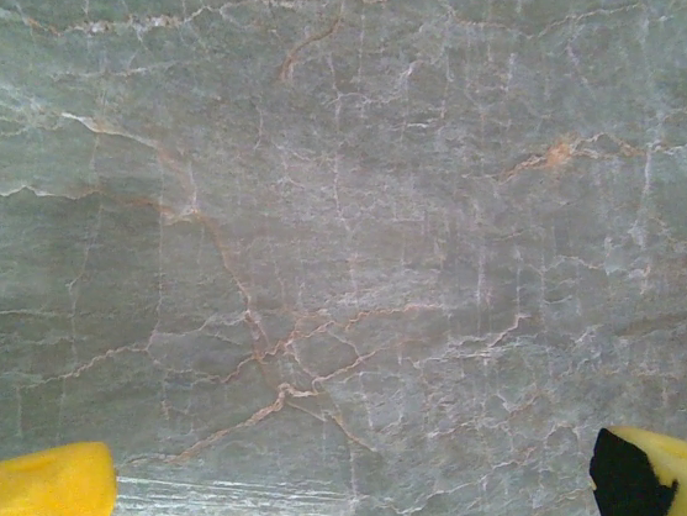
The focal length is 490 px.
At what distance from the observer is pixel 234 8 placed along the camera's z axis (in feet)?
0.480

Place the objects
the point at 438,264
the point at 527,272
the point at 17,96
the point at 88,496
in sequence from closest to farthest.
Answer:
the point at 88,496, the point at 17,96, the point at 438,264, the point at 527,272

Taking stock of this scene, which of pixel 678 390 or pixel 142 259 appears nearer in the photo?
pixel 142 259

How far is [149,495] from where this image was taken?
0.473 feet

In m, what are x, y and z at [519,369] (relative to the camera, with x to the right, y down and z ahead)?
(0.076, 0.048, 0.208)

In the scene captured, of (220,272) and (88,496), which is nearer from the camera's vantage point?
(88,496)

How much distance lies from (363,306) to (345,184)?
0.141 ft

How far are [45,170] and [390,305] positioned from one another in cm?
11.5

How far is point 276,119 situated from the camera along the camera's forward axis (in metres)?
0.154

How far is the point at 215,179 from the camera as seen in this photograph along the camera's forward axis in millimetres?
147

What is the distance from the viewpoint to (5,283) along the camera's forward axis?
12.5 centimetres

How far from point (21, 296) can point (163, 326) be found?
37mm

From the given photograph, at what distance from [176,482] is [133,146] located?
0.102m

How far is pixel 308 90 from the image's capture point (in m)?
0.158

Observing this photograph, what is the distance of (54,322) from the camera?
13.1 cm

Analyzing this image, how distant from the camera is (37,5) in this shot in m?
0.125

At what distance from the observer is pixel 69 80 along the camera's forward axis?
0.129 m

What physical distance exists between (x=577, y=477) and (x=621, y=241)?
0.116 metres

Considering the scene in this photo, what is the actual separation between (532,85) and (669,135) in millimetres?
96

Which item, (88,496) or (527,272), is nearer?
(88,496)

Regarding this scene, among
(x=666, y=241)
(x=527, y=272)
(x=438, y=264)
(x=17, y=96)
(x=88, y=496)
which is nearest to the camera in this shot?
(x=88, y=496)

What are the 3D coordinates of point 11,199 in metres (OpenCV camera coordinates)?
(-0.086, -0.015, 0.125)

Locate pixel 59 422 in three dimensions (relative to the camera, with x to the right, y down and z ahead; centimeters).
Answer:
(-7.9, 4.6, 13.2)
